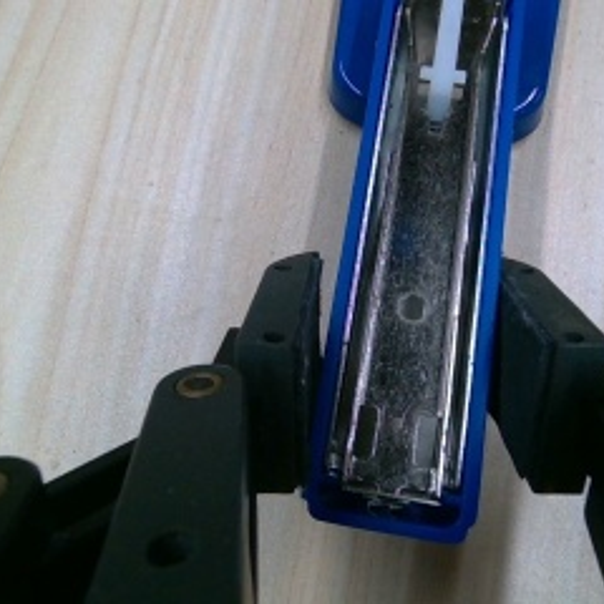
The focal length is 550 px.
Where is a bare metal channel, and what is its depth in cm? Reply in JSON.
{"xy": [393, 454], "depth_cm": 7.7}
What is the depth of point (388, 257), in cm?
8.6
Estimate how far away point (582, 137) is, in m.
0.128
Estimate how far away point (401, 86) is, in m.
0.095
